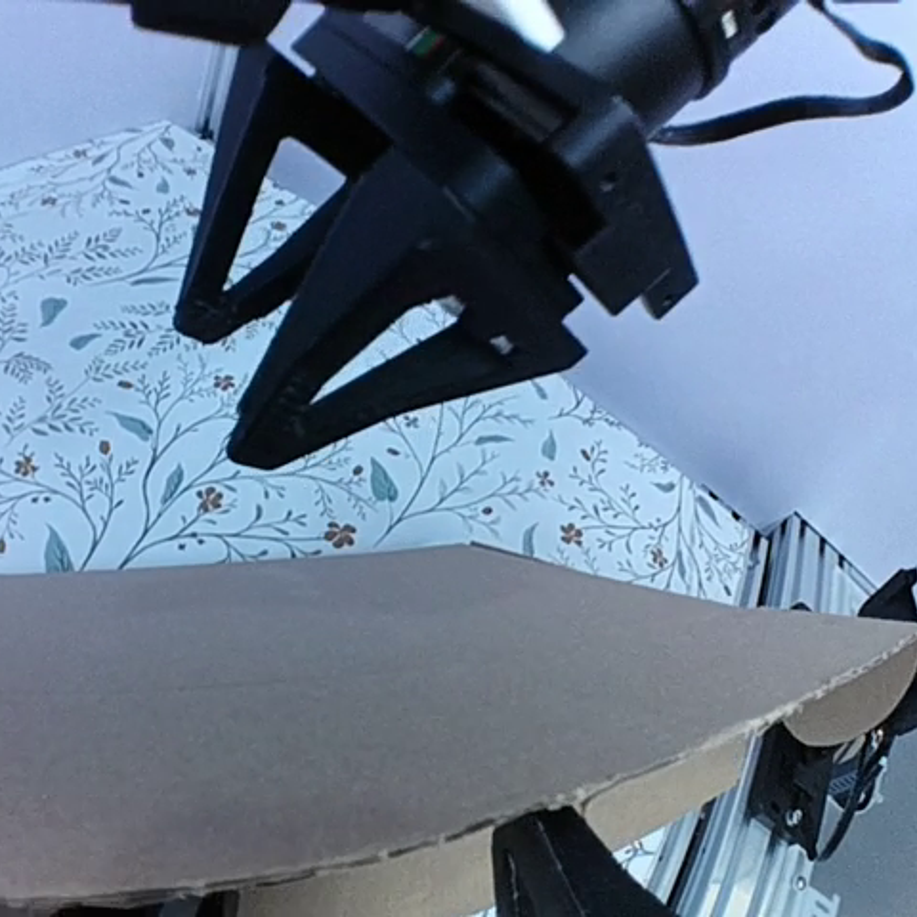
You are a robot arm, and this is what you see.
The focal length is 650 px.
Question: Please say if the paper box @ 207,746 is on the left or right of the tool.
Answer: Left, I think.

